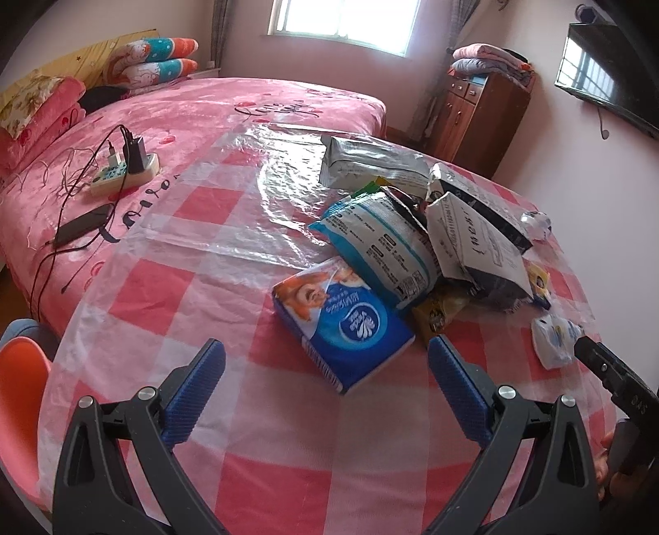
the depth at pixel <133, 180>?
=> Roughly 37.9 centimeters
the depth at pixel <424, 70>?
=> Roughly 167.2 centimeters
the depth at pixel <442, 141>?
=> Roughly 156.6 centimeters
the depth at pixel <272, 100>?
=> Roughly 83.4 centimeters
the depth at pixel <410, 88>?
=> Roughly 185.5 centimeters
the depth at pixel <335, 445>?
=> Roughly 11.1 centimeters
